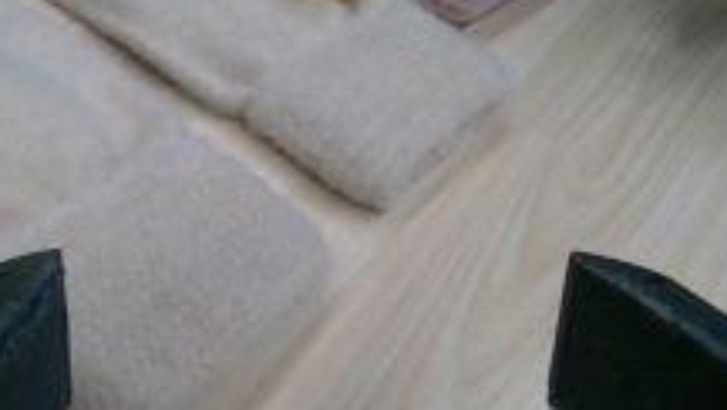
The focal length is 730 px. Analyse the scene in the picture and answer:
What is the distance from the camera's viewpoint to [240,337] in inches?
6.09

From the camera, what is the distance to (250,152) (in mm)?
213

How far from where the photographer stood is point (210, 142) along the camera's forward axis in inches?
7.35

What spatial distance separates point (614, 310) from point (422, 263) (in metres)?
0.112

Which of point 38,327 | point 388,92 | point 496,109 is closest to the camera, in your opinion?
point 38,327

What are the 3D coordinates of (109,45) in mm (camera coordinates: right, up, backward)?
(-82, 52, -230)

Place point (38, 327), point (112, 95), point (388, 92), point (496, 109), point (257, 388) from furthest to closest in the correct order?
point (496, 109)
point (388, 92)
point (112, 95)
point (257, 388)
point (38, 327)

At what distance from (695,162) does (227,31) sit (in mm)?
161

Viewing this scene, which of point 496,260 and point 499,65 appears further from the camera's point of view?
point 499,65

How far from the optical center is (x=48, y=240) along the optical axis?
0.496ft

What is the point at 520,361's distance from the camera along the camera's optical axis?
19.1cm

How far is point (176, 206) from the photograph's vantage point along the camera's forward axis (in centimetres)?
16.9

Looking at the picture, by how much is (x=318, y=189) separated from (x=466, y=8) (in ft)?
0.319

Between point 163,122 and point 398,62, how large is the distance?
7.8 cm

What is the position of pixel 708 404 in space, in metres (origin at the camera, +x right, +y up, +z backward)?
(0.034, -0.020, -0.078)

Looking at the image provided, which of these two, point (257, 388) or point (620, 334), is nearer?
point (620, 334)

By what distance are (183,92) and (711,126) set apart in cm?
18.6

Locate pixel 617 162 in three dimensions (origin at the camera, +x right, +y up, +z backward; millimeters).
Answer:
(81, 13, -254)

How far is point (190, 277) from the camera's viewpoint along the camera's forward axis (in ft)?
0.520

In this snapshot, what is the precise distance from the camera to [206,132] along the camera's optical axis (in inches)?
8.43

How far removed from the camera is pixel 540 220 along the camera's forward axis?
22.7cm

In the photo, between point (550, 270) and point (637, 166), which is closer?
point (550, 270)

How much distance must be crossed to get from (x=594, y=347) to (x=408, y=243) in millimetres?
112
